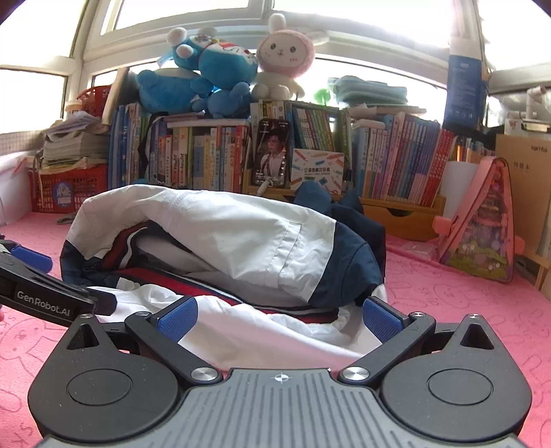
Q1. Of the pink case at x=482, y=227 and pixel x=282, y=80, which lies nearer to the camera?
A1. the pink case at x=482, y=227

Q2. I want to know how far pixel x=270, y=261 is from the camera. (Unit: cm)
A2. roughly 28.9cm

Q3. Give me the direct distance from the pink case at x=482, y=227 to pixel x=225, y=42. (Unit: cm)
A3. roughly 71.6cm

Q4. What's the distance to pixel x=424, y=83 from the camera position? (Unit: cm)
A4. roughly 63.8cm

Q5. In this image, is pixel x=186, y=403 over 10cm away from the camera?
A5. no

Q6. how far is it pixel x=345, y=121 to pixel x=270, y=261
(Unit: cm)
A6. roughly 44.8cm

Q7. Could you check which is nearer to the camera, pixel x=225, y=42 or pixel x=322, y=90?
A7. pixel x=225, y=42

